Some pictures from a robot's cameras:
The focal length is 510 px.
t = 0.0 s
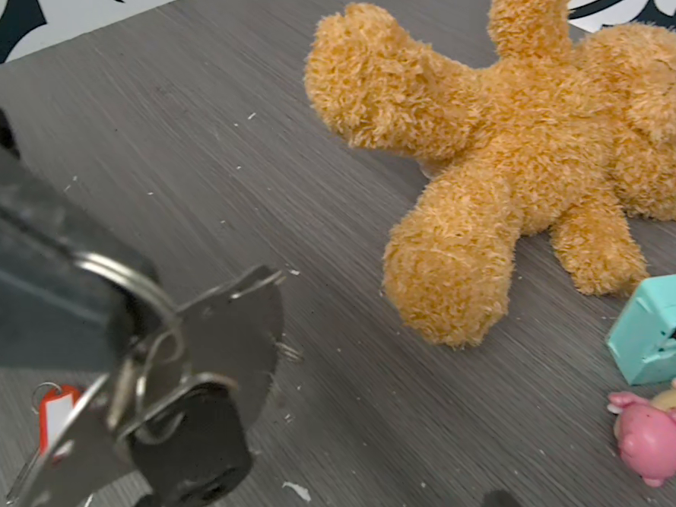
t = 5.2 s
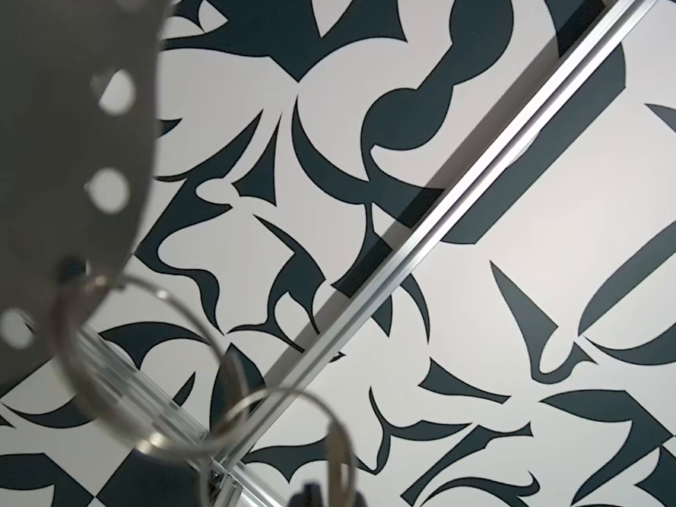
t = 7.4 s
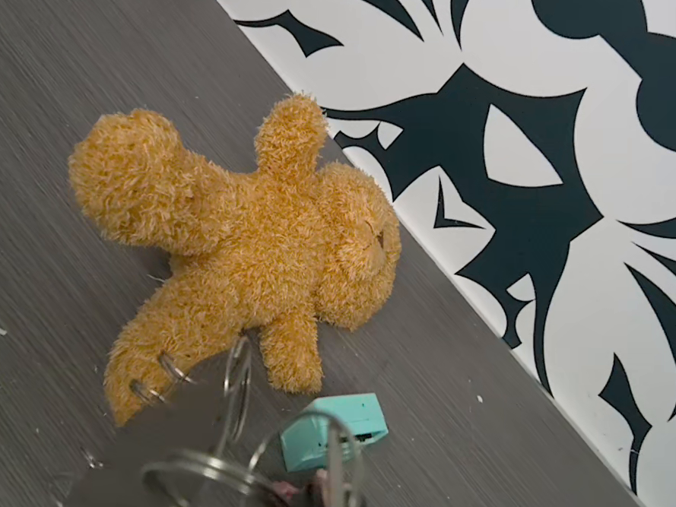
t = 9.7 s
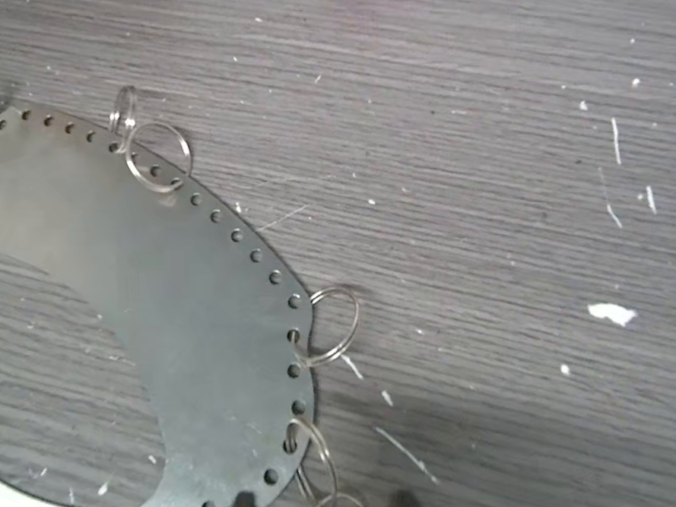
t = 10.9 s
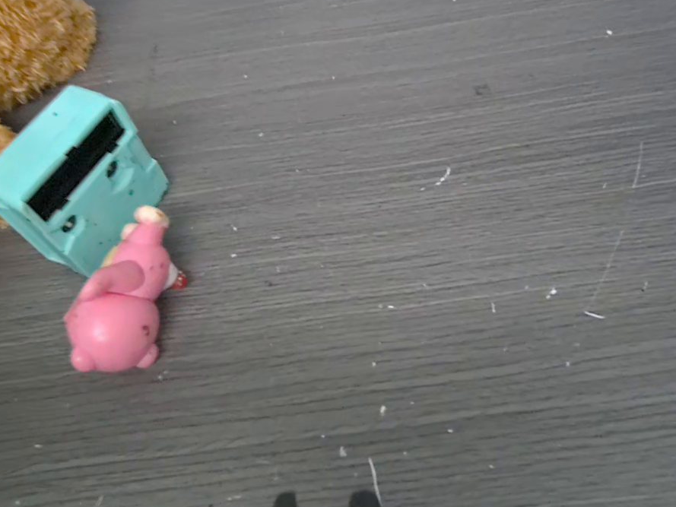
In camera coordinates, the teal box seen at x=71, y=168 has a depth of 21 centimetres.
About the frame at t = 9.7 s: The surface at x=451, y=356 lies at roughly 15 centimetres from the camera.
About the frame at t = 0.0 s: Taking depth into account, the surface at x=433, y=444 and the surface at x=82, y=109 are 41 centimetres apart.
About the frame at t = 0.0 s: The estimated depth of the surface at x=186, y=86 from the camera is 50 centimetres.
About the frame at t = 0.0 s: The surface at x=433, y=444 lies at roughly 29 centimetres from the camera.
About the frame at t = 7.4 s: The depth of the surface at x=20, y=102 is 43 centimetres.
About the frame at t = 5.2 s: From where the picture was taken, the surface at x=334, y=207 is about 66 centimetres away.
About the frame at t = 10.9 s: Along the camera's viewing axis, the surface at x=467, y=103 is 28 centimetres out.
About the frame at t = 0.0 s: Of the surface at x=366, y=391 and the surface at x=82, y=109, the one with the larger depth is the surface at x=82, y=109.
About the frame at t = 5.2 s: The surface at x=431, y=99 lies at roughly 60 centimetres from the camera.
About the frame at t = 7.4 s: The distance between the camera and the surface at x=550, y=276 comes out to 64 centimetres.
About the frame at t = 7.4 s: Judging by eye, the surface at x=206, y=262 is 37 centimetres from the camera.
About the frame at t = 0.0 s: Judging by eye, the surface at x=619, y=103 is 35 centimetres from the camera.
